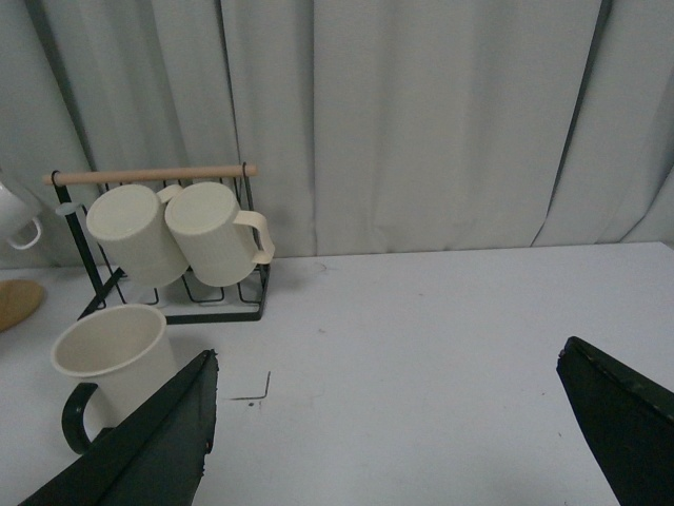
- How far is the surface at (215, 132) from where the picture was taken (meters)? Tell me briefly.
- I'd say 0.521 m.
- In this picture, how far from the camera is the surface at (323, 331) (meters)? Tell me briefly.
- The surface at (323, 331) sits about 0.508 m away.
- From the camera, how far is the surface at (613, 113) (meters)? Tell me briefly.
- Depth: 0.517 m.
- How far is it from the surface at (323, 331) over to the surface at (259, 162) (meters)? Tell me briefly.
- Roughly 0.235 m in a straight line.
